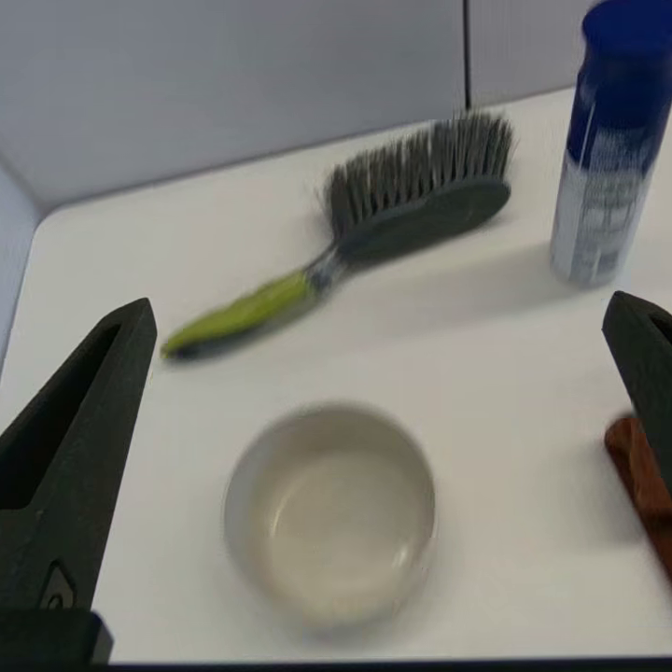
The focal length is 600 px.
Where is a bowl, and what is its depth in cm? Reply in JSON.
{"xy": [332, 513], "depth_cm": 35.6}
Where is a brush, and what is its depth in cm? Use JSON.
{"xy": [388, 219], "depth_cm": 42.5}
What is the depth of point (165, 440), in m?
0.414
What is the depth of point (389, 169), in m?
0.445
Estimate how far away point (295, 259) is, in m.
0.479
